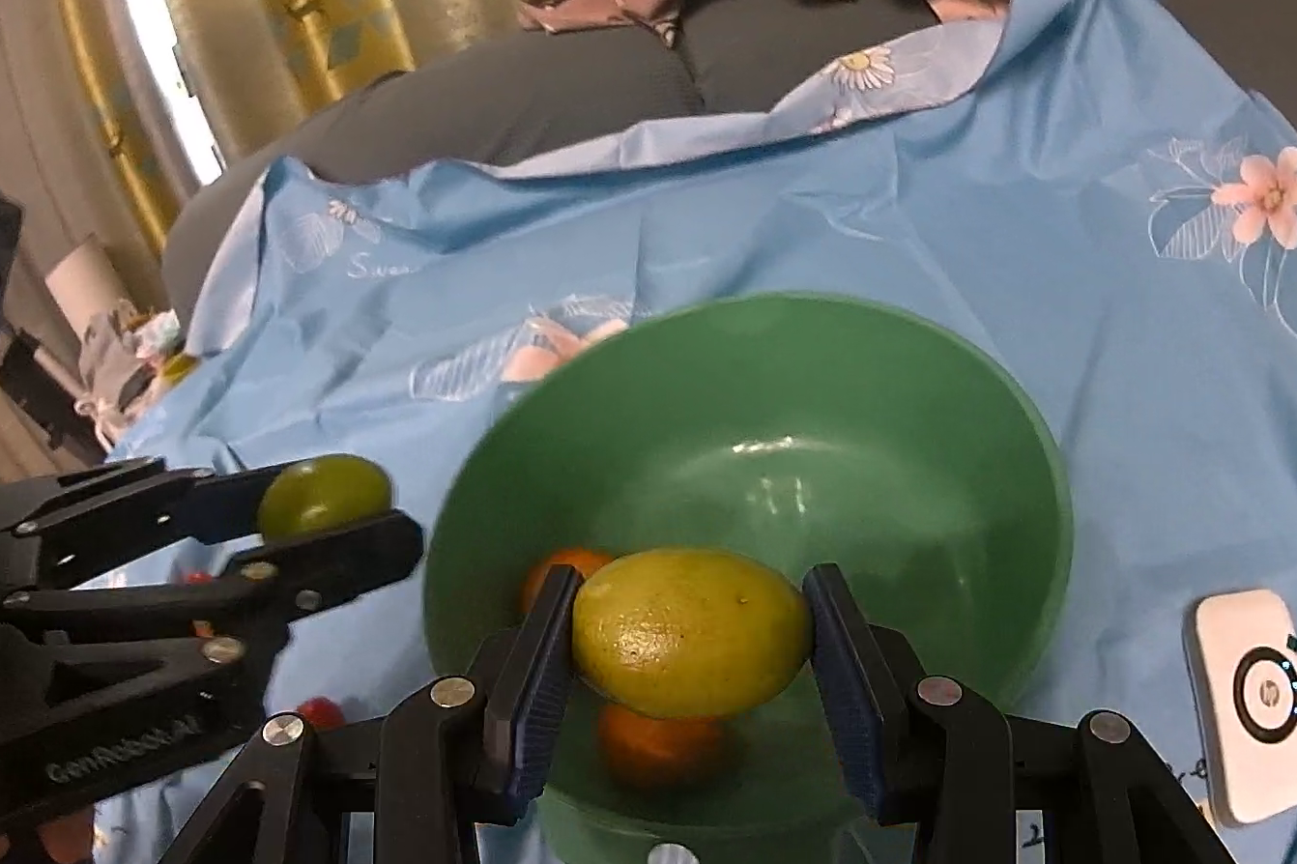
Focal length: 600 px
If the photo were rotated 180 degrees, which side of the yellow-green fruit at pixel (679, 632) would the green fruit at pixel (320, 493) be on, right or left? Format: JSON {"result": "right"}
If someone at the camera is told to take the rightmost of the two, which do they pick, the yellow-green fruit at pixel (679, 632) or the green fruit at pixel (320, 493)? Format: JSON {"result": "the yellow-green fruit"}
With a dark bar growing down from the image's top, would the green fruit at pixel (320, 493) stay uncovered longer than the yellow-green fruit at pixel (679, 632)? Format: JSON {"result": "no"}
